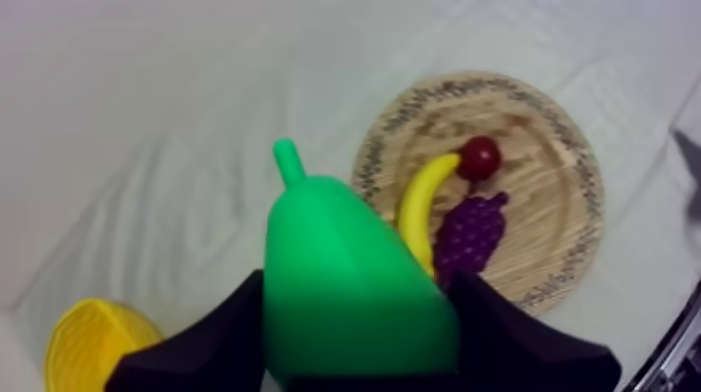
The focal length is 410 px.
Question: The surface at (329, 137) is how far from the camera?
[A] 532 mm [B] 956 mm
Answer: [A]

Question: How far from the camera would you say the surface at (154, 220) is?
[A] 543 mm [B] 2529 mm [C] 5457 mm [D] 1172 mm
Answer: [A]

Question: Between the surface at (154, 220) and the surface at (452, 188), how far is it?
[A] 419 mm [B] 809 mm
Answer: [A]

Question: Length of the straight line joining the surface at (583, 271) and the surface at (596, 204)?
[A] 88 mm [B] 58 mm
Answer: [A]

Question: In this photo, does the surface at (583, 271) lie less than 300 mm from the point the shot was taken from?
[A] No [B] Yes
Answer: [A]

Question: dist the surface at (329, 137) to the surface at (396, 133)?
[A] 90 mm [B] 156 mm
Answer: [A]

